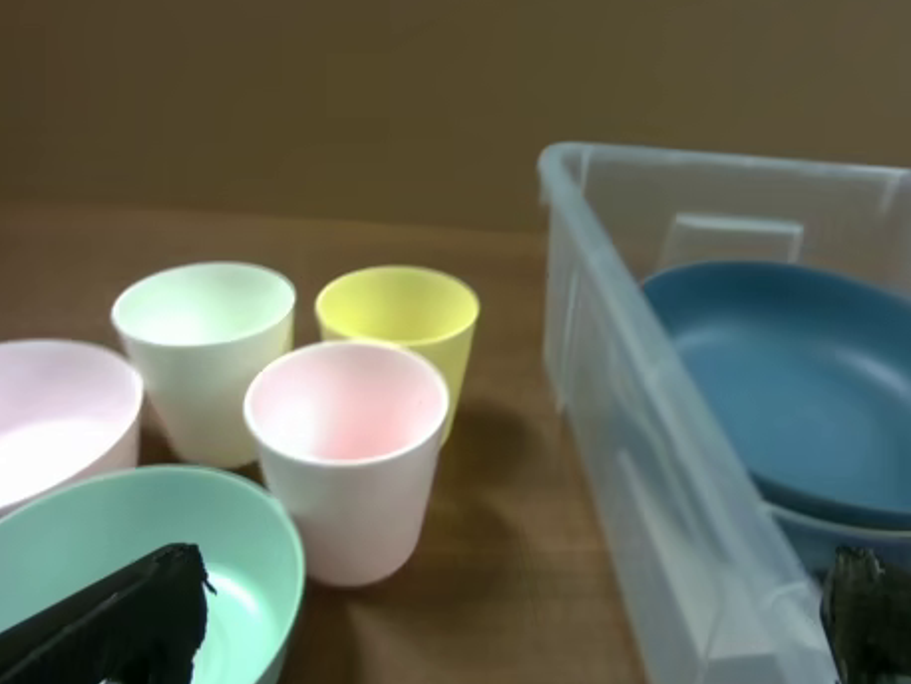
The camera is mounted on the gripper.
**Question:** Relative to the yellow cup, does the gripper go toward or away from it when sliding slightly left in the camera's view?
**Answer:** toward

**Question:** If this image were displayed mirrored, would the part of the green bowl located at 116,515 show up on the left or right half?
**Answer:** right

**Question:** With columns numbered from the right edge, is the column shift that would bring the blue bowl located at 882,420 to the centre negative or positive?
**Answer:** positive

**Question:** Pushed sideways the short way to the frame's border, which border does the green bowl located at 116,515 hit, right or left?
**Answer:** left

